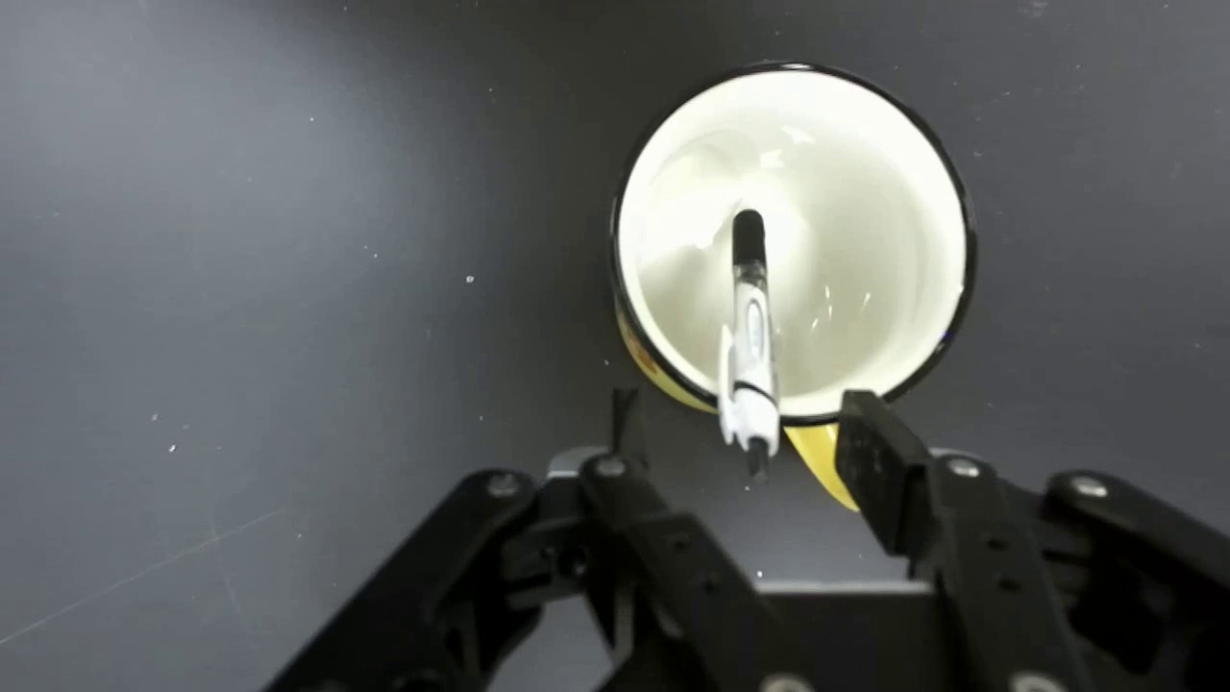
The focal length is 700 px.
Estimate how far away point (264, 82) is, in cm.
26.9
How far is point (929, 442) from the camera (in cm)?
26.5
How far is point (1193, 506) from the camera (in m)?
0.266
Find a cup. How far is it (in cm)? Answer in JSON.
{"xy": [788, 142], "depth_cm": 18.2}
